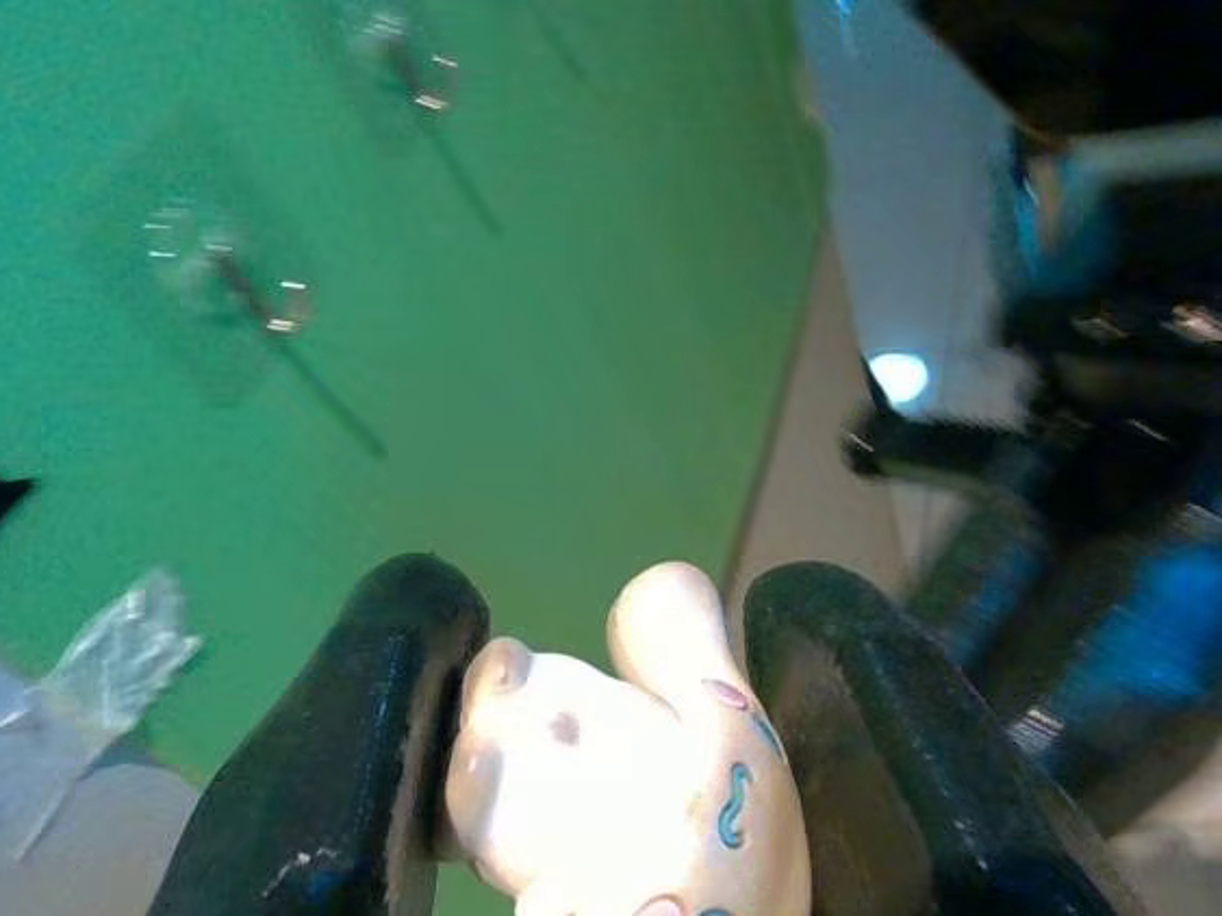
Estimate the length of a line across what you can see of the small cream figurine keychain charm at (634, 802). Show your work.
Real size ≈ 3.1 cm
Edges: (448, 802), (797, 802)
Size in pixels = 797 - 448 = 349 px
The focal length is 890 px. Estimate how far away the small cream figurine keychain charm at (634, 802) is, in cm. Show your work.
Depth = focal length * real size / size in pixels = 890 * 3.1 / 349 = 7.9 cm
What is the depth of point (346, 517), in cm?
27.6
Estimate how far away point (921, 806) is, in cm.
6.2
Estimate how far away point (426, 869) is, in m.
0.075
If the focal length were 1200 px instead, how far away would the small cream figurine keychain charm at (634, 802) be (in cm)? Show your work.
Depth = focal length * real size / size in pixels = 1200 * 3.1 / 349 = 10.7 cm
